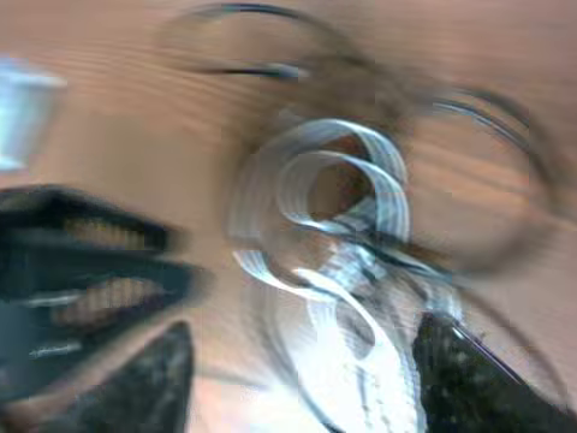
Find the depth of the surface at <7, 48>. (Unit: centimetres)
approx. 72.7 centimetres
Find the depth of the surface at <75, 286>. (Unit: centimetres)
approx. 15.6 centimetres
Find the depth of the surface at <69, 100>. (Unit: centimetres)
approx. 57.2 centimetres
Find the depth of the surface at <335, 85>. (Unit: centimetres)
approx. 34.3 centimetres
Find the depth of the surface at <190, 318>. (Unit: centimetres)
approx. 37.3 centimetres
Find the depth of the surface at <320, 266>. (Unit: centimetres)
approx. 31.6 centimetres
